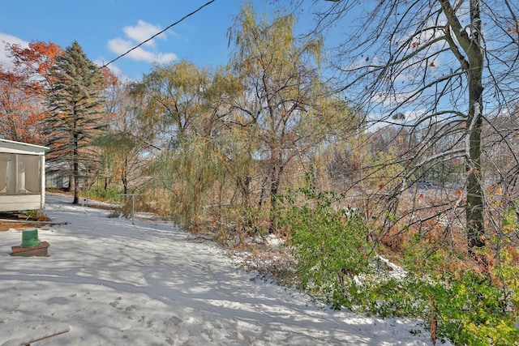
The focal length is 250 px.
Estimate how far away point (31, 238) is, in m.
3.511
